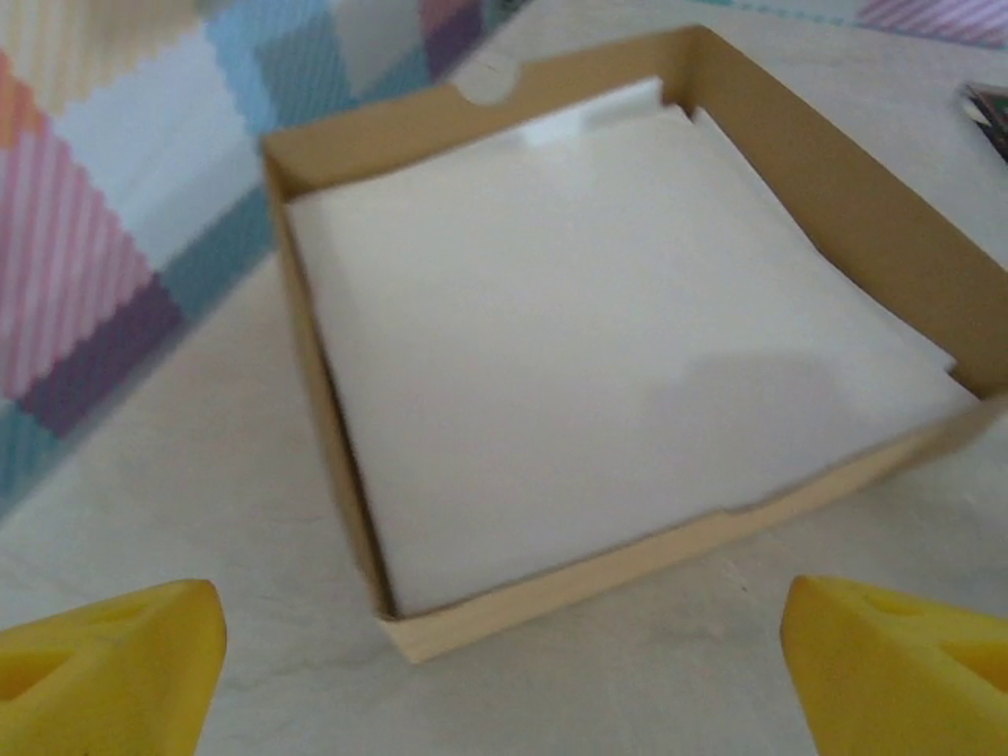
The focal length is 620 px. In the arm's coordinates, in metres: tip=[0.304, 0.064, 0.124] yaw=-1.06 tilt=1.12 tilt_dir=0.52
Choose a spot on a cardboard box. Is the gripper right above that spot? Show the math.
Cardboard box: pixel (862, 219)
Where the gripper would land: (506, 730)
Error right in the image ≈ 0.140 m
Error up in the image ≈ 0.164 m
Image right, in the arm's axes = (cos(yaw), sin(yaw)) = (cos(-1.06), sin(-1.06)) = (0.489, -0.872)
Image up, in the arm's axes = (-sin(yaw), cos(yaw)) = (0.872, 0.489)
Move = error right * image right + error up * image up = 0.140 * (0.489, -0.872) + 0.164 * (0.872, 0.489) = (0.211, -0.042) m
New position = tip + move = (0.304, 0.064) + (0.211, -0.042) = (0.515, 0.022) m
Distance to move = sqrt(0.211^2 + (-0.042)^2) = 0.215 m
Lined up (within 0.02 m)? 0.215 >= 0.02, so no
